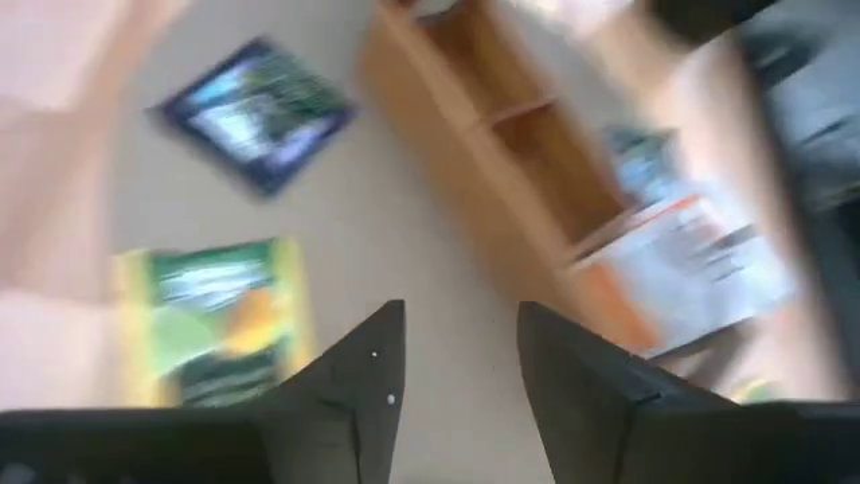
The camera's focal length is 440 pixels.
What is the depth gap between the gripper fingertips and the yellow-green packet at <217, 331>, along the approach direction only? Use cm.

5.4 centimeters.

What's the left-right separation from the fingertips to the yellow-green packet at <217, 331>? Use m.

Left: 0.094 meters.

